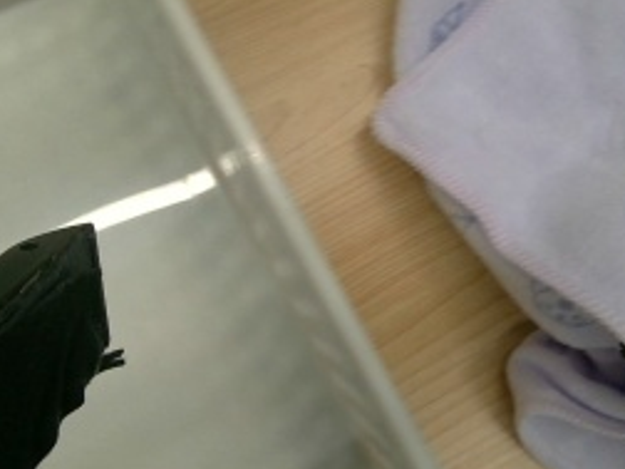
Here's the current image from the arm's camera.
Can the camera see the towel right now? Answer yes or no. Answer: Yes
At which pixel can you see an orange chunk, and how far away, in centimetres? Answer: No orange chunk visible
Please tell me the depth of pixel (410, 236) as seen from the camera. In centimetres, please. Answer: ~22.4 centimeters
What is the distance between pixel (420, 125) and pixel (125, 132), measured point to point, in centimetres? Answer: ~11.7 centimeters
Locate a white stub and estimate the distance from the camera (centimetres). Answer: Not visible
